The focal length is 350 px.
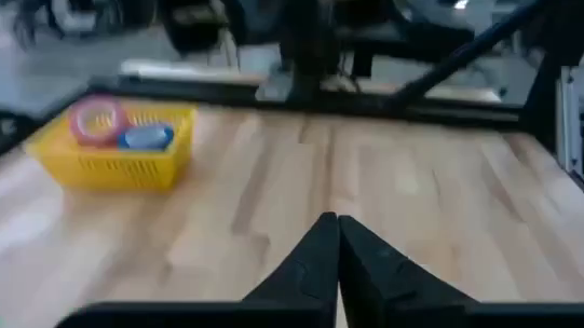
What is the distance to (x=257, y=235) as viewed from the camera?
450 millimetres

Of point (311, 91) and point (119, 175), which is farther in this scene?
point (311, 91)

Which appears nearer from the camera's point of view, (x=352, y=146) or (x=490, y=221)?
(x=490, y=221)

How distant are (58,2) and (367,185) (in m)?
3.98

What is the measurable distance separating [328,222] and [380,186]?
0.49 m

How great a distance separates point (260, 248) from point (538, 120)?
21.62 inches

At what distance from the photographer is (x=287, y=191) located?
0.54 m

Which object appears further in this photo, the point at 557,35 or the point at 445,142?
the point at 445,142

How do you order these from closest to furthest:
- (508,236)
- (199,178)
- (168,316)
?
(168,316) → (508,236) → (199,178)

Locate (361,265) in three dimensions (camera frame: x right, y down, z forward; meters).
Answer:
(0.015, 0.022, 0.073)

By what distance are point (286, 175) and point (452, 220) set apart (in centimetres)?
26.5

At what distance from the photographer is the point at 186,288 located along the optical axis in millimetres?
366

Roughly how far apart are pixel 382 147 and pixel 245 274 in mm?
394

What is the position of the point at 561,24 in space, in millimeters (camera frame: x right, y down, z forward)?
(406, -210, 508)

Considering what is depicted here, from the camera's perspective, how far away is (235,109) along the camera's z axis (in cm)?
74.8

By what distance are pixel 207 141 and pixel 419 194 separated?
0.39 metres

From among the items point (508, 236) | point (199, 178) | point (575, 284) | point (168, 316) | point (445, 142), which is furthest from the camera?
point (445, 142)

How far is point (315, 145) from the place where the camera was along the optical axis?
653 mm

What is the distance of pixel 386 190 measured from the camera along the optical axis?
55.3 centimetres

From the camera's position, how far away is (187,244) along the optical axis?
1.410 ft

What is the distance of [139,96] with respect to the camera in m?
0.74

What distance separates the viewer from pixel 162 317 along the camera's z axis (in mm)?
35

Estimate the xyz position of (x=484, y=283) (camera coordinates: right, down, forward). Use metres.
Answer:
(0.219, 0.136, 0.384)
